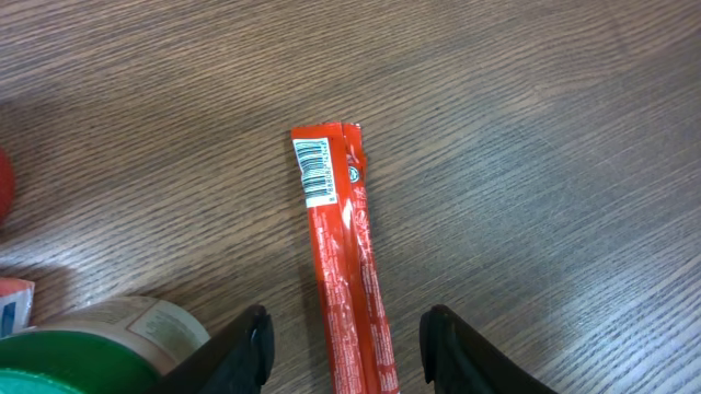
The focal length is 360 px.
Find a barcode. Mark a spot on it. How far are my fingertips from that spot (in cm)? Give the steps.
Where the fingertips would meet: pixel (347, 323), depth: about 9.5 cm
Barcode: pixel (312, 152), depth: about 15.9 cm
Forward = object depth - fingertip depth = 15.9 - 9.5 = 6.4 cm
Right of the fingertips: about -1.6 cm
Down from the fingertips: about -5.4 cm
Straight-line distance = sqrt(forward^2 + right^2 + down^2) = sqrt(6.4^2 + (-1.6)^2 + (-5.4)^2) = 8.5 cm
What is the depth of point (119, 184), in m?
0.150
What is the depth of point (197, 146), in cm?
15.9
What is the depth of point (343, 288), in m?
0.152
